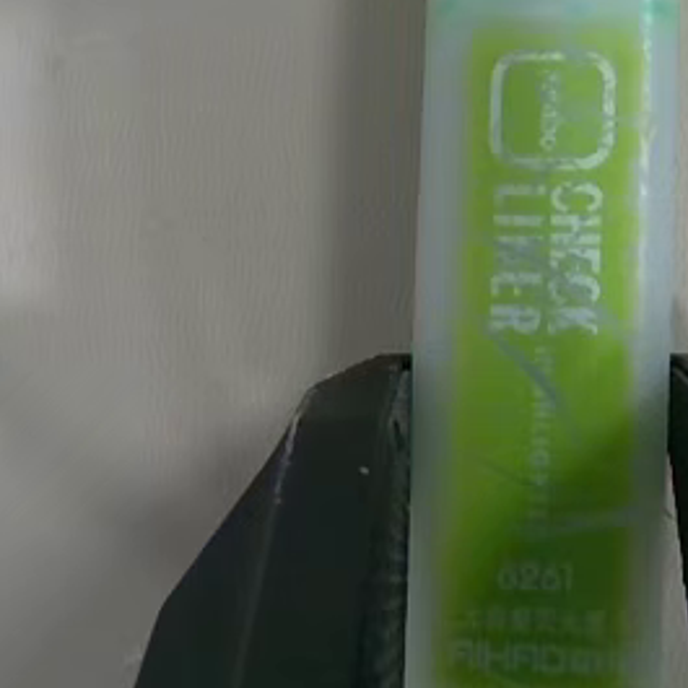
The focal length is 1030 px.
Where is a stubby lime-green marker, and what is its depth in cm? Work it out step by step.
Pixel: (543, 273)
Edges: (421, 227), (670, 235)
Span in pixels = √((670 - 421)² + (235 - 227)²) = 249 px
Real span ≈ 2.3 cm
Depth = focal length × real span / span in pixels = 1030 × 2.3 / 249 = 9.5 cm
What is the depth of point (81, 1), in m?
0.12
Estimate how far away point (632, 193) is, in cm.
9.2
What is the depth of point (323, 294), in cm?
10.7
